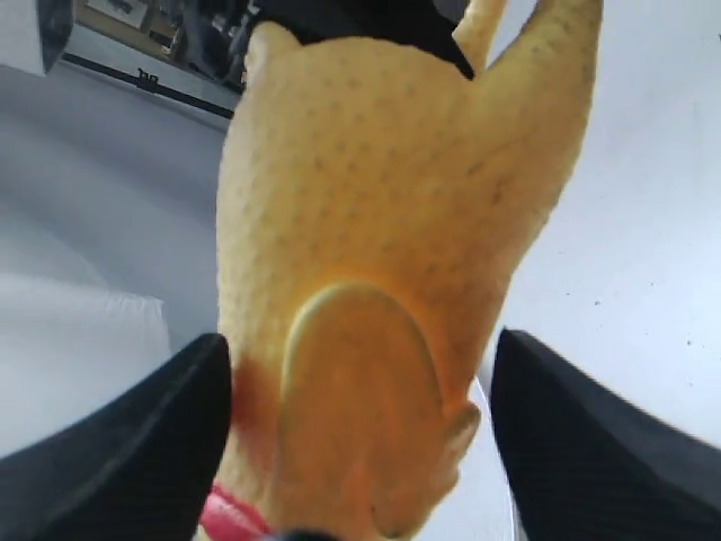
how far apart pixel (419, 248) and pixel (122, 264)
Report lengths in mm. about 780 mm
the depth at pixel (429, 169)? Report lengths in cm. about 10.8 cm
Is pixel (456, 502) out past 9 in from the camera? yes
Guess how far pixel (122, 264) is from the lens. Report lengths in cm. about 80.4 cm
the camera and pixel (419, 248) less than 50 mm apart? no
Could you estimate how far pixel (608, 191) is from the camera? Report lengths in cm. about 41.3 cm
